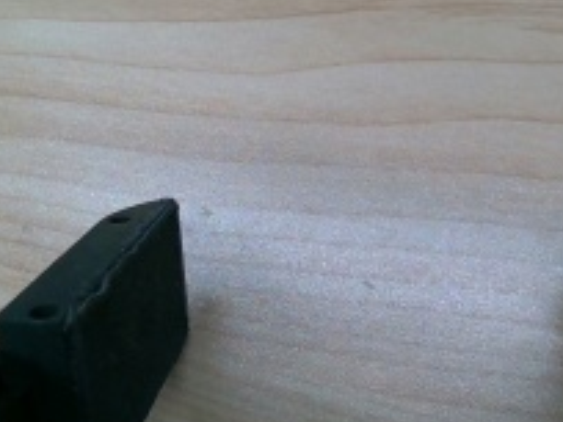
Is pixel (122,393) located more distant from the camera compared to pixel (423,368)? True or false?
false
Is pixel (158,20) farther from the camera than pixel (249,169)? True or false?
true
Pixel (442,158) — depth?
12 cm
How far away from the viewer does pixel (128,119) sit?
13 cm
